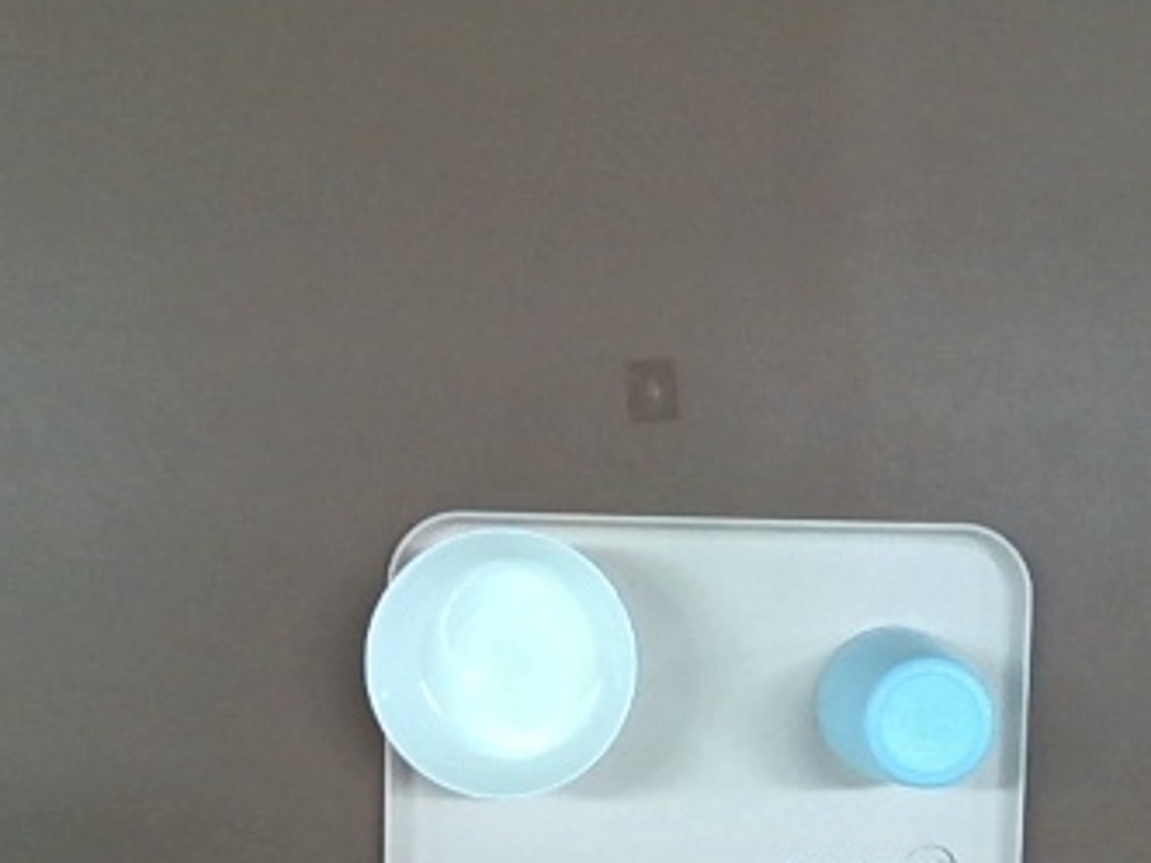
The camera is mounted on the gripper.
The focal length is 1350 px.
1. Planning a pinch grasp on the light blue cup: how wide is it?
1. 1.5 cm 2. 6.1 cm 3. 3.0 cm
2
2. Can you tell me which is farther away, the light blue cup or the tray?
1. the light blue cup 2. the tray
2
